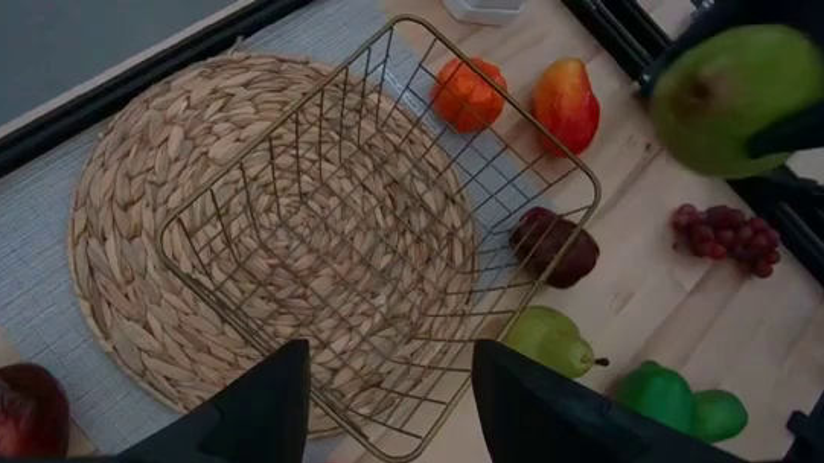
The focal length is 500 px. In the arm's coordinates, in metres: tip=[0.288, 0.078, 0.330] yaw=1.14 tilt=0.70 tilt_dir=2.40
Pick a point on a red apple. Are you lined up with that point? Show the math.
Red apple: at (2, 418)
Where the gripper would land if it went straight down: (267, 416)
Error right in the image ≈ -0.177 m
Error up in the image ≈ -0.004 m
Image right, in the arm's axes = (cos(yaw), sin(yaw)) = (cos(1.14), sin(1.14)) = (0.418, 0.909)
Image up, in the arm's axes = (-sin(yaw), cos(yaw)) = (-0.909, 0.418)
Move = error right · image right + error up · image up = -0.177 · (0.418, 0.909) + (-0.004) · (-0.909, 0.418) = (-0.070, -0.163) m
New position = tip + move = (0.288, 0.078) + (-0.070, -0.163) = (0.218, -0.085) m
Length of the move = √((-0.070)² + (-0.163)²) = 0.177 m
Lined up (within 0.02 m)? 0.177 ≥ 0.02, so no
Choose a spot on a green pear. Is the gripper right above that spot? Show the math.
Green pear: at (753, 75)
Where the gripper would land if it went straight down: (267, 416)
Error right in the image ≈ 0.182 m
Error up in the image ≈ 0.139 m
Image right, in the arm's axes = (cos(yaw), sin(yaw)) = (cos(1.14), sin(1.14)) = (0.418, 0.909)
Image up, in the arm's axes = (-sin(yaw), cos(yaw)) = (-0.909, 0.418)
Move = error right · image right + error up · image up = 0.182 · (0.418, 0.909) + 0.139 · (-0.909, 0.418) = (-0.050, 0.224) m
New position = tip + move = (0.288, 0.078) + (-0.050, 0.224) = (0.238, 0.302) m
Length of the move = √((-0.050)² + 0.224²) = 0.230 m
Lined up (within 0.02 m)? 0.230 ≥ 0.02, so no
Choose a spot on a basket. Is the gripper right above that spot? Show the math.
Basket: at (337, 244)
Where the gripper would land if it went straight down: (267, 416)
Error right in the image ≈ 0.056 m
Error up in the image ≈ 0.158 m
Image right, in the arm's axes = (cos(yaw), sin(yaw)) = (cos(1.14), sin(1.14)) = (0.418, 0.909)
Image up, in the arm's axes = (-sin(yaw), cos(yaw)) = (-0.909, 0.418)
Move = error right · image right + error up · image up = 0.056 · (0.418, 0.909) + 0.158 · (-0.909, 0.418) = (-0.120, 0.117) m
New position = tip + move = (0.288, 0.078) + (-0.120, 0.117) = (0.168, 0.195) m
Length of the move = √((-0.120)² + 0.117²) = 0.168 m
Lined up (within 0.02 m)? 0.168 ≥ 0.02, so no
